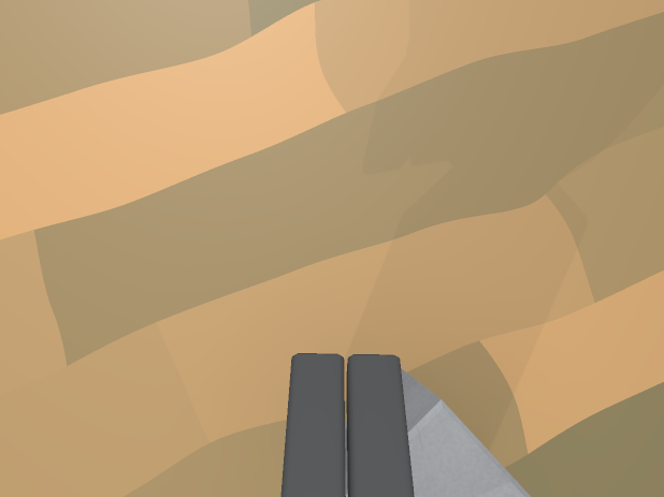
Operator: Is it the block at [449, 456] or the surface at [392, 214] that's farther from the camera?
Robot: The surface at [392, 214].
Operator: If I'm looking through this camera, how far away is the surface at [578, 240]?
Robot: About 0.139 m.
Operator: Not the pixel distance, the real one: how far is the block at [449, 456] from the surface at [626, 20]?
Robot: About 0.124 m.
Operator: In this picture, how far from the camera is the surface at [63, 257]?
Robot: About 0.123 m.
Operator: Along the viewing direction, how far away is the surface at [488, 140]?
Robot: About 0.137 m.
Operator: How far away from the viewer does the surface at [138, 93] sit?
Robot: About 0.126 m.
